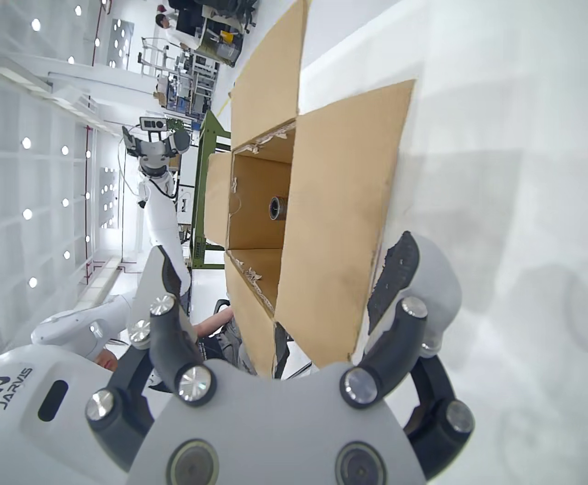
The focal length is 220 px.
The surface at (454, 212) lies at roughly 227 millimeters from the camera.
The distance from the camera to the surface at (207, 121) minus the distance to the surface at (465, 385) comes out to 714 millimeters.
Looking through the camera, the surface at (132, 384) is about 66 millimeters away.
The vector from the surface at (167, 292) to the surface at (207, 121) has a length of 1013 millimeters.
